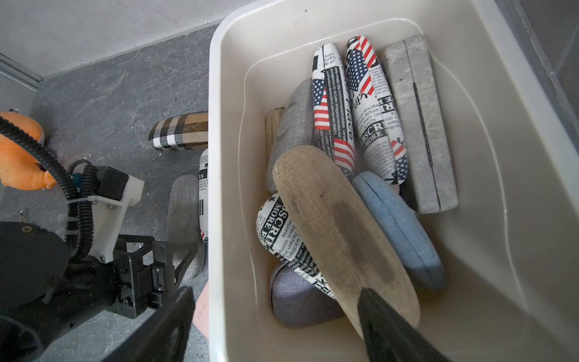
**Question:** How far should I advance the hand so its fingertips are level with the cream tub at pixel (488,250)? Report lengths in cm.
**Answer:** 6.1 centimetres

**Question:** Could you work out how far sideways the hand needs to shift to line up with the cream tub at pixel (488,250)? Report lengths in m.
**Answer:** right: 0.168 metres

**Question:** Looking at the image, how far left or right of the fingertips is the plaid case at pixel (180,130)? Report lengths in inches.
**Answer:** left: 7.2 inches

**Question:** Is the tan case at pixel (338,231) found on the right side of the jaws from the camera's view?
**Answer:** yep

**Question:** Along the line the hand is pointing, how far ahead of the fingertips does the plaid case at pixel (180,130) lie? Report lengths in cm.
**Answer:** 30.6 centimetres

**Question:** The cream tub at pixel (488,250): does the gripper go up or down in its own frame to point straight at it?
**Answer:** down

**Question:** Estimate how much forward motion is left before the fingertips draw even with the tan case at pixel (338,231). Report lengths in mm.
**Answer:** 54 millimetres

